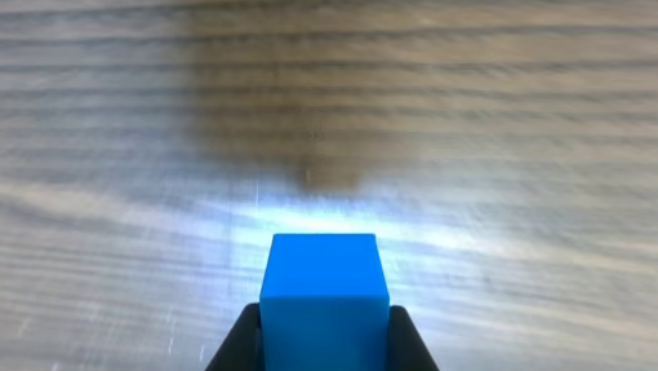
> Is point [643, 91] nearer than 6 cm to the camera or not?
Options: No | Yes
No
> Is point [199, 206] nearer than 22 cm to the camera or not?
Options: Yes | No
Yes
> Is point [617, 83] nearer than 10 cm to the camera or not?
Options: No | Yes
No
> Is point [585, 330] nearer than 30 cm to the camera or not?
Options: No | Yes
Yes
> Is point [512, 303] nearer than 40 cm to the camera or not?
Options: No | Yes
Yes
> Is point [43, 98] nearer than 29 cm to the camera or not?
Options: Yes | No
Yes
